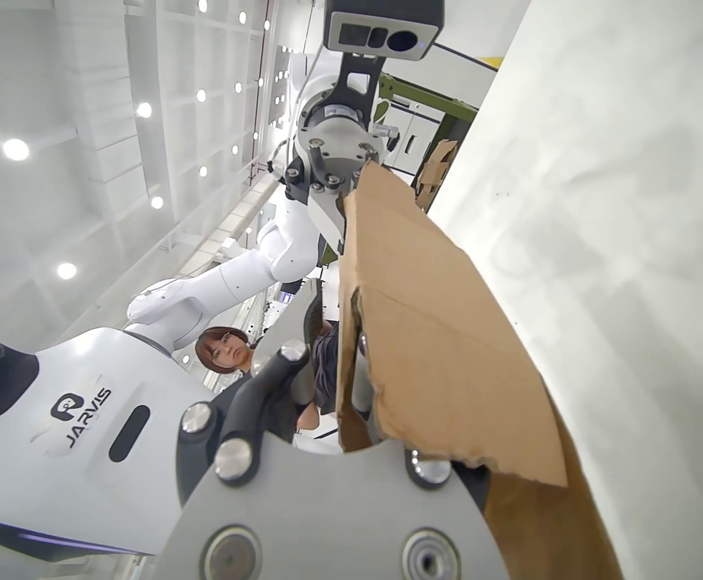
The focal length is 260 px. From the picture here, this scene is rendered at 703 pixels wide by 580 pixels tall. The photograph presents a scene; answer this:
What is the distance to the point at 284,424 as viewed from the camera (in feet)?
0.26

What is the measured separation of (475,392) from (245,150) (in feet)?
26.85

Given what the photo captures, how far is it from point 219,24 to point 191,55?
1.07 meters

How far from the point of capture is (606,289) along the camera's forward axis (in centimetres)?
18.8

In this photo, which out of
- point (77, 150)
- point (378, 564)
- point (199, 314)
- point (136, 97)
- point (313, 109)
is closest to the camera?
point (378, 564)

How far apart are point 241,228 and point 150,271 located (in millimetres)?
2142

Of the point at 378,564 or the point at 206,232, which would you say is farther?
the point at 206,232

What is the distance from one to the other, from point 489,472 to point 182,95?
649.8 cm

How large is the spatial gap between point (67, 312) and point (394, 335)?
18.231ft

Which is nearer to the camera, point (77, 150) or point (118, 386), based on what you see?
point (118, 386)

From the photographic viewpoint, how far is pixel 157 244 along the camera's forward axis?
16.422ft

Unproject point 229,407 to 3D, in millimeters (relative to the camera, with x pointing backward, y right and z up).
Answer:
(-78, -34, -38)

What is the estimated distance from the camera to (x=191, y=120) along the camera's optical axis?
197.28 inches

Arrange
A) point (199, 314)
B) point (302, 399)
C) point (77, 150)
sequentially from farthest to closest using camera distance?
point (77, 150) → point (199, 314) → point (302, 399)

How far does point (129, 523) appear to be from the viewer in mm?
286

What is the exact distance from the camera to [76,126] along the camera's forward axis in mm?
3370

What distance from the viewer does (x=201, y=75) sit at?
4.87 m

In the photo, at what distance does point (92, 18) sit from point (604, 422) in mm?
5772

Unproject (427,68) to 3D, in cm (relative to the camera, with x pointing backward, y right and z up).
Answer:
(-134.5, 45.6, 115.4)

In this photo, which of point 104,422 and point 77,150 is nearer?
point 104,422

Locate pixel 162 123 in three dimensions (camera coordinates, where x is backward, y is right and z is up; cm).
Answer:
(-435.8, -313.1, 275.0)

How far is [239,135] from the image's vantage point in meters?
6.56

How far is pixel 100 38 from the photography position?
315.7cm
